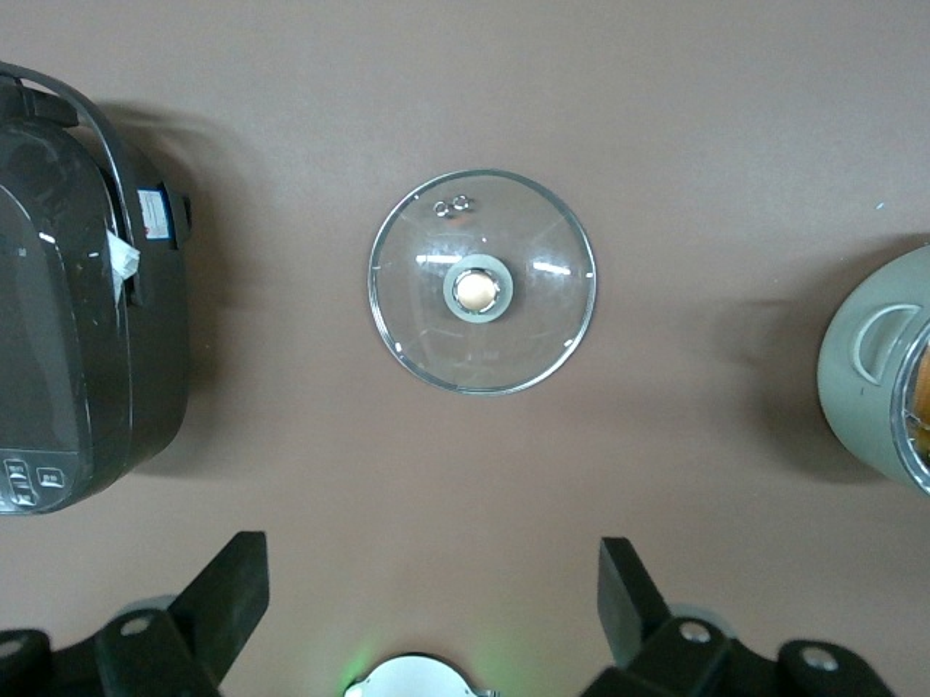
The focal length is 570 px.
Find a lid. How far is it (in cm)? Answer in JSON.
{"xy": [483, 283], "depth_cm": 54.5}
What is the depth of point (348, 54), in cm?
56.0
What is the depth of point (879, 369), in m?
0.475
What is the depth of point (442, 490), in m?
0.662
